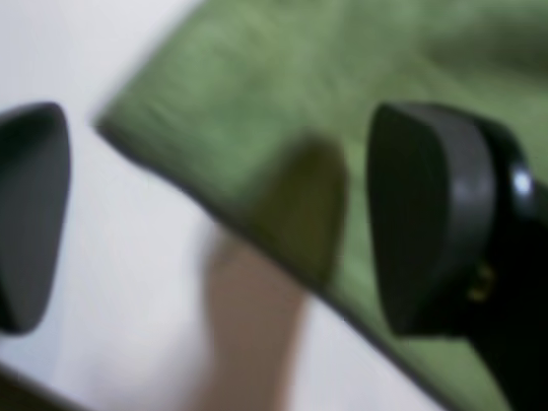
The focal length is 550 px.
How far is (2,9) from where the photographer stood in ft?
0.364

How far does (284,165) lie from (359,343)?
5.3cm

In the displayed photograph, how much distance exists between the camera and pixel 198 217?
0.436ft

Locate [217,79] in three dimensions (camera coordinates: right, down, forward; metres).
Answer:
(-0.013, -0.029, 0.126)

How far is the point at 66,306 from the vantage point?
0.423 ft

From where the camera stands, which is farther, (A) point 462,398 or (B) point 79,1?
(A) point 462,398

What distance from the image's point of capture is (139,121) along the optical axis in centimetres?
12.3

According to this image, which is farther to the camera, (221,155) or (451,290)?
(221,155)

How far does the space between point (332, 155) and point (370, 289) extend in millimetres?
37

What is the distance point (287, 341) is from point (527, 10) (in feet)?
0.340

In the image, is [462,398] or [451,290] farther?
[462,398]

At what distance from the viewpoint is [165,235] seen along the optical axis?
13.2 centimetres

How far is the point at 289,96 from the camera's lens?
13.3cm

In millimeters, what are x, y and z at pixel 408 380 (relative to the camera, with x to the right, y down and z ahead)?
(37, 48, 160)

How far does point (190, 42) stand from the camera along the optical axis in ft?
0.403

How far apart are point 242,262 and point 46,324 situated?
0.049 meters

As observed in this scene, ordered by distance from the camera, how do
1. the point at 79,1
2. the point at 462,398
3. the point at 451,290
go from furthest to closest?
the point at 462,398 → the point at 79,1 → the point at 451,290

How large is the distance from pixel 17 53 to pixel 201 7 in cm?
4.2

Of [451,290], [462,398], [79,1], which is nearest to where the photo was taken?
[451,290]

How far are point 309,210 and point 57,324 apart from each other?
6.7 centimetres

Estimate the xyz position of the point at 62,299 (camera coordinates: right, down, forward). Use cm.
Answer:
(-5.0, 2.2, 12.8)

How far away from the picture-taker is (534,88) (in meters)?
0.137

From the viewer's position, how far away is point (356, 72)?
13.7 cm
